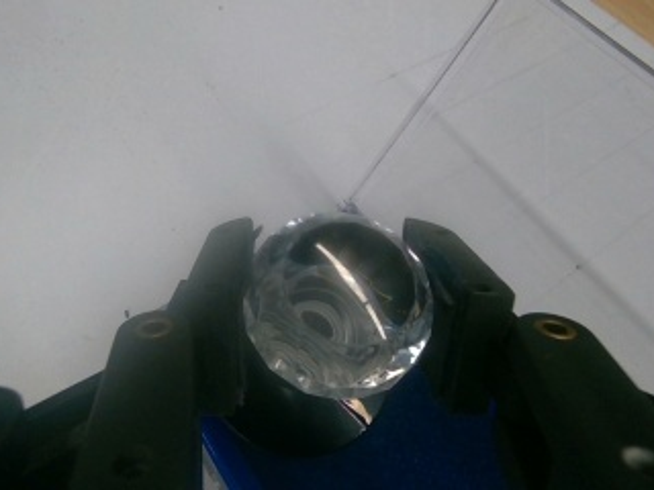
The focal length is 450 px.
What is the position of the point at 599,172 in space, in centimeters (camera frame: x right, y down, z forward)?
(12.6, -3.4, 21.5)

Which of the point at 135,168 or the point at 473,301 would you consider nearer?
the point at 473,301

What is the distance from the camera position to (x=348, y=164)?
0.630 ft

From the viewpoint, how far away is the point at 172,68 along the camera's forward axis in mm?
200

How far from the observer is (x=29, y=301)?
0.142 m

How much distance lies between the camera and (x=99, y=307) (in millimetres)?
145

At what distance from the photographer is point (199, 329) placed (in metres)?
0.075

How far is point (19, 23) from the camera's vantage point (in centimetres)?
19.7

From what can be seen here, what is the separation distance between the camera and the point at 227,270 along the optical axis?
0.083m

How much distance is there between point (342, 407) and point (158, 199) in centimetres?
11.3

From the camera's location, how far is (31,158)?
166 mm

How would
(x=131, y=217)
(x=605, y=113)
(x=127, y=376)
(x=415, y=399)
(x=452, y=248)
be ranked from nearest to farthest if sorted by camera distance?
1. (x=127, y=376)
2. (x=452, y=248)
3. (x=415, y=399)
4. (x=131, y=217)
5. (x=605, y=113)

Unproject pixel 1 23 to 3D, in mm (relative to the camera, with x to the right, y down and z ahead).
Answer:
(-153, -104, 195)

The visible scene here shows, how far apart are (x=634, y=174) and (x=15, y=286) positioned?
265 mm

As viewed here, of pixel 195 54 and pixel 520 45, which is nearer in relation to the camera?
pixel 195 54

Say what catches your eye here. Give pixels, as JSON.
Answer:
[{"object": "clear plastic sheet", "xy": [577, 194]}]

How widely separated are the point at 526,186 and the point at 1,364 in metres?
0.213

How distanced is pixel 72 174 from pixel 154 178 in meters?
0.032
